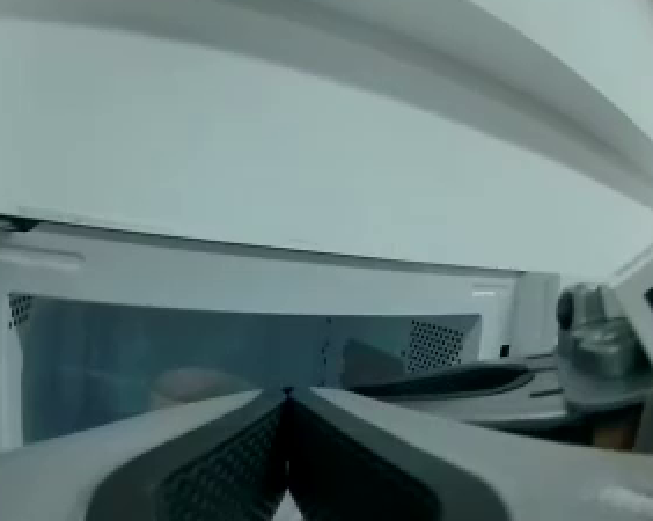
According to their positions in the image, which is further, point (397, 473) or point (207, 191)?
point (207, 191)

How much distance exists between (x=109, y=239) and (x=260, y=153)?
414mm

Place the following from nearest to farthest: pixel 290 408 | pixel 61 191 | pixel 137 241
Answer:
pixel 290 408 → pixel 137 241 → pixel 61 191

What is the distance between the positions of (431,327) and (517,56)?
2.322 ft

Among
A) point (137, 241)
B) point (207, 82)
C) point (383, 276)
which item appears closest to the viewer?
point (137, 241)

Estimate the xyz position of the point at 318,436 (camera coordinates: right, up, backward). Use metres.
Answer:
(-0.002, -0.049, -0.094)

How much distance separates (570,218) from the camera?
3.037 ft

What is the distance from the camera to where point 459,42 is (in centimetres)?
64.0

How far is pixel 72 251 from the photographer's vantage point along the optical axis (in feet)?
0.431

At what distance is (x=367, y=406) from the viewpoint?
3.96 inches

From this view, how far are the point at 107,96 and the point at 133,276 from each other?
0.431 metres

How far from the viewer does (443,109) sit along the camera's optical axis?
69.1cm

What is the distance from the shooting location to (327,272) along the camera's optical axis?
0.188 meters

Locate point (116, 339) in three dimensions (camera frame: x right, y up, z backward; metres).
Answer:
(-0.237, -0.095, -0.359)

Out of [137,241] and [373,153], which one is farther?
[373,153]

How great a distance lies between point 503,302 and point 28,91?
0.631 meters

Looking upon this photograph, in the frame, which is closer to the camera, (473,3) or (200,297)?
(200,297)

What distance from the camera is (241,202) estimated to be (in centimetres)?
51.2

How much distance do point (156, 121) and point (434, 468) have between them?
0.528 metres

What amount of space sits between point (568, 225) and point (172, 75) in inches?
41.99

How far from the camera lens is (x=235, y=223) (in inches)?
20.03

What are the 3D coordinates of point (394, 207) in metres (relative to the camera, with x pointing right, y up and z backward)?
(0.127, 0.097, -0.638)

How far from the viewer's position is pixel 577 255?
0.950m
